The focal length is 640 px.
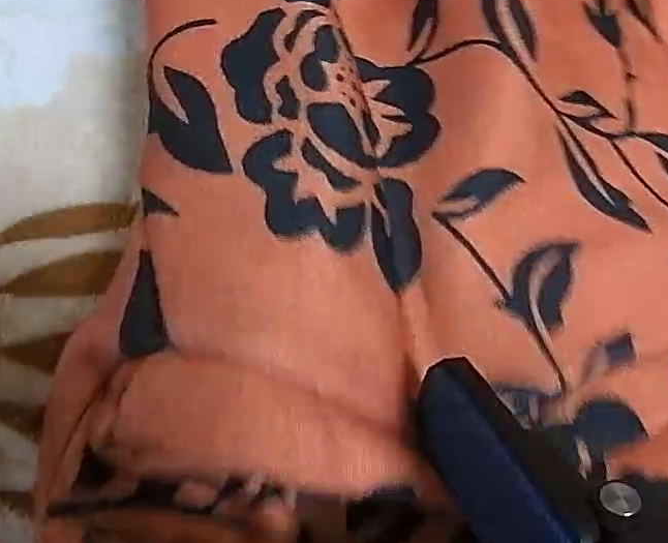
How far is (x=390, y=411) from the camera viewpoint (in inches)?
4.73

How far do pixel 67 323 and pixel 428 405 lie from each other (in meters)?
0.078

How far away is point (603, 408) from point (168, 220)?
0.107 meters

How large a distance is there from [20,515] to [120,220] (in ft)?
0.235

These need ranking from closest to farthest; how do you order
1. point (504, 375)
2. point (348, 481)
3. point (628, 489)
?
1. point (628, 489)
2. point (348, 481)
3. point (504, 375)

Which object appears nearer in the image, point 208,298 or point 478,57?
point 208,298

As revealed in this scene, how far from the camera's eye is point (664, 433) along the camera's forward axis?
0.140m

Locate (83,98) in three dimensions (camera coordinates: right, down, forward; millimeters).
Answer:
(-66, -46, 155)

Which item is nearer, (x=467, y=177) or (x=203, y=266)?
(x=203, y=266)

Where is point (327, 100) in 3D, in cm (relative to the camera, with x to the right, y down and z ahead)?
(-0.1, -3.5, 12.7)

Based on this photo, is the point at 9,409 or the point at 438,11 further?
the point at 438,11

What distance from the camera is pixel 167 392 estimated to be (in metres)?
0.108

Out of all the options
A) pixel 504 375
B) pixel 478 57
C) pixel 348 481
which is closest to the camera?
pixel 348 481

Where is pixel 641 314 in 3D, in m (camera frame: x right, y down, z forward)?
(0.079, 0.013, 0.148)

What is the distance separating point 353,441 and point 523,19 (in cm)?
11.9

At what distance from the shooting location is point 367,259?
12.5 cm

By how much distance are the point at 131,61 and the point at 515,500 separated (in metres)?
0.146

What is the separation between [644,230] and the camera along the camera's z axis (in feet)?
0.513

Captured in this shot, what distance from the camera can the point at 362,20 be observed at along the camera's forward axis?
174mm

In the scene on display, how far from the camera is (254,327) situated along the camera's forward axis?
0.113 m

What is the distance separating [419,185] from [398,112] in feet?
0.074

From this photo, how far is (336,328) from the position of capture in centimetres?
11.8

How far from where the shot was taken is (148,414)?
0.352 ft
